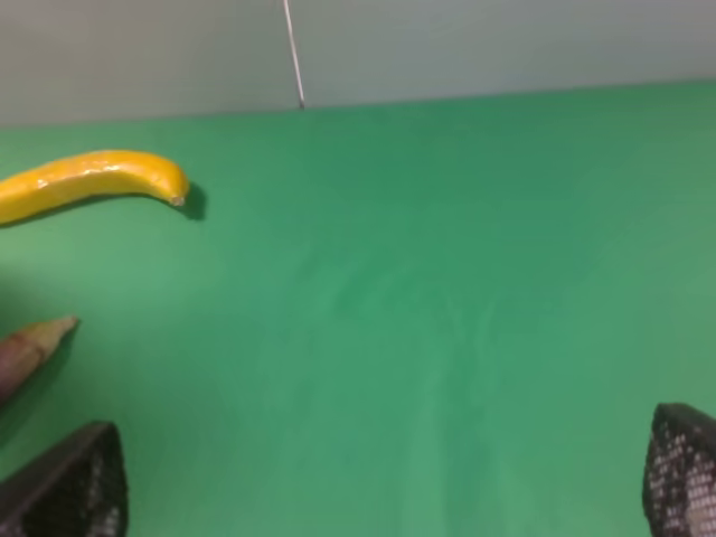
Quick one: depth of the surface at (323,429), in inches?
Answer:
16.2 inches
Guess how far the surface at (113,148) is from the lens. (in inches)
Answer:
25.3 inches
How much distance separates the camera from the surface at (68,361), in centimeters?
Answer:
46.5 centimeters
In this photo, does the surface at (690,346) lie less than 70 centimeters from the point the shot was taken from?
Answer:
yep
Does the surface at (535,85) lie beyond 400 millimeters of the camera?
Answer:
yep
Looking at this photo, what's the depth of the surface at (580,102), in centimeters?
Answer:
63.4 centimeters
